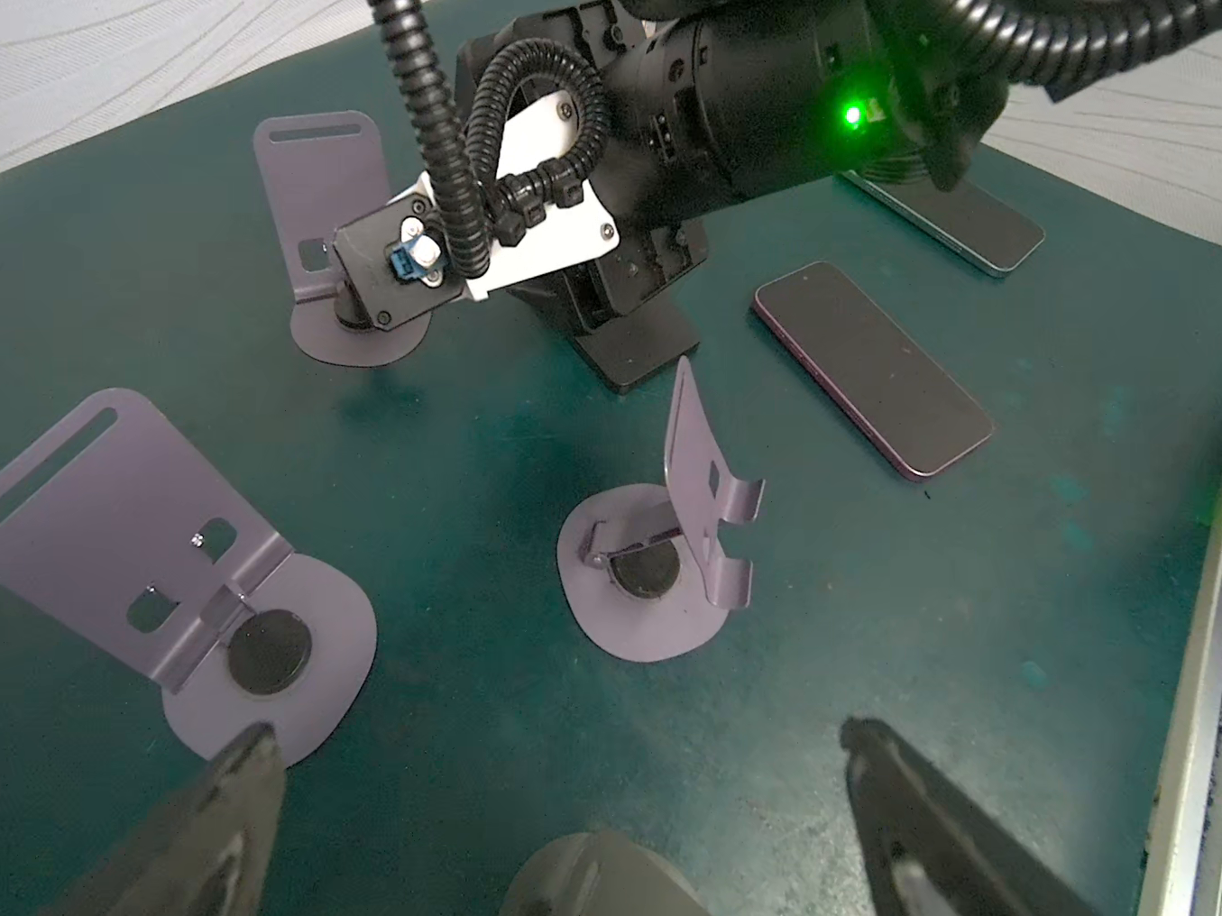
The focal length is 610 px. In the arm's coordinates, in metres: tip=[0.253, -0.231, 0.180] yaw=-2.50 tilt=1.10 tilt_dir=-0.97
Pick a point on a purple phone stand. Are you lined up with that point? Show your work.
Purple phone stand: pixel (106, 524)
Where the gripper would land if lowered vertically: (526, 843)
Gap right in the picture ≈ -0.132 m
Gap up in the picture ≈ 0.071 m
Picture right, in the arm's axes = (cos(yaw), sin(yaw)) = (cos(-2.50), sin(-2.50)) = (-0.801, -0.598)
Picture up, in the arm's axes = (-sin(yaw), cos(yaw)) = (0.598, -0.801)
Move = gap right · picture right + gap up · picture up = -0.132 · (-0.801, -0.598) + 0.071 · (0.598, -0.801) = (0.148, 0.022) m
New position = tip + move = (0.253, -0.231) + (0.148, 0.022) = (0.401, -0.209) m
Distance to move = √(0.148² + 0.022²) = 0.150 m
Lined up (within 0.02 m)? 0.150 ≥ 0.02, so no
